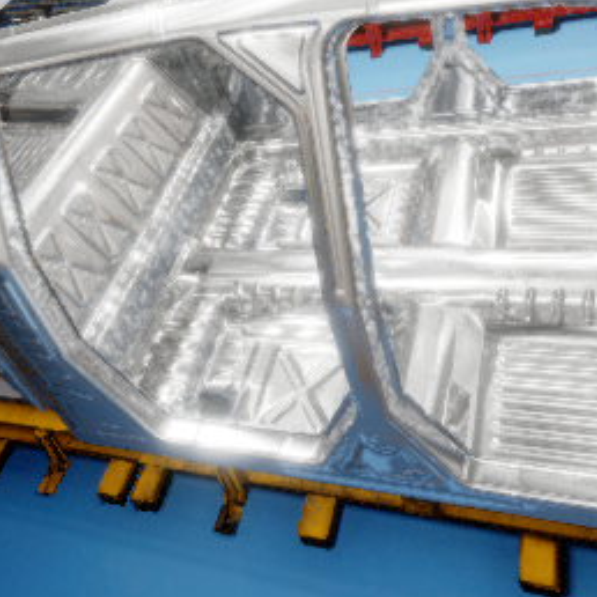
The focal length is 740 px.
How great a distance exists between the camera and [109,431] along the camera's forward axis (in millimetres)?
2348

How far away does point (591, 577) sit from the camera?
2435mm

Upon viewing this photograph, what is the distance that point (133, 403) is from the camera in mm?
2252

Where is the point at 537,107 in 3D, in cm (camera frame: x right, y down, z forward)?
(93, -79, 318)

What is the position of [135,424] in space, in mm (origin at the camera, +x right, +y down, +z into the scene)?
(-507, 378, 2268)

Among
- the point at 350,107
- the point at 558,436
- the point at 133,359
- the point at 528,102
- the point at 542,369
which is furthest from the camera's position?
the point at 528,102

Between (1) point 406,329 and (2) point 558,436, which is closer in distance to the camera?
(2) point 558,436

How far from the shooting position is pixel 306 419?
2.59 meters

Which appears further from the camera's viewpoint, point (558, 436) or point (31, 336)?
point (558, 436)

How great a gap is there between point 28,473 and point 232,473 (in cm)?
98

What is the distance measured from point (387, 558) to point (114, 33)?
185cm

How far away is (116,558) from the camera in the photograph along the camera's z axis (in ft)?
8.99

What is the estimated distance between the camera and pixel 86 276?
273 cm

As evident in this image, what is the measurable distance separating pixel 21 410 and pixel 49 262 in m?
0.78

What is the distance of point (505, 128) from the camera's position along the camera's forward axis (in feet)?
10.6

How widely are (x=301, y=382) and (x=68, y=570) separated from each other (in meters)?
1.10

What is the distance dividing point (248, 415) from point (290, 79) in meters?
1.46

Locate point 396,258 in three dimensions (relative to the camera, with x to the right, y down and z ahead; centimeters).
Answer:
(33, -16, 283)

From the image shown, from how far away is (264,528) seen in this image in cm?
272

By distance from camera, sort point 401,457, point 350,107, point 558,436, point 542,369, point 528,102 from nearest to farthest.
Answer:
point 350,107
point 401,457
point 558,436
point 542,369
point 528,102

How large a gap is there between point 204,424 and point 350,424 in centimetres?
53

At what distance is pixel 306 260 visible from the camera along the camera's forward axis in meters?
2.93
